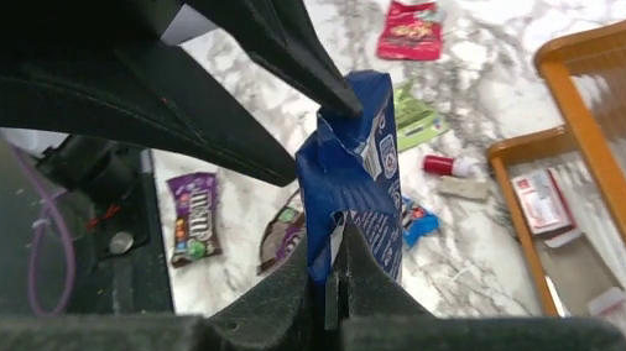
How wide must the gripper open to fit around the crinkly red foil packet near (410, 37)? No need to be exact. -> Around 8 cm
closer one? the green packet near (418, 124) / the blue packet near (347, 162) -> The blue packet
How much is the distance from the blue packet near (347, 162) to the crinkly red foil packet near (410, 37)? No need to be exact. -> Around 56 cm
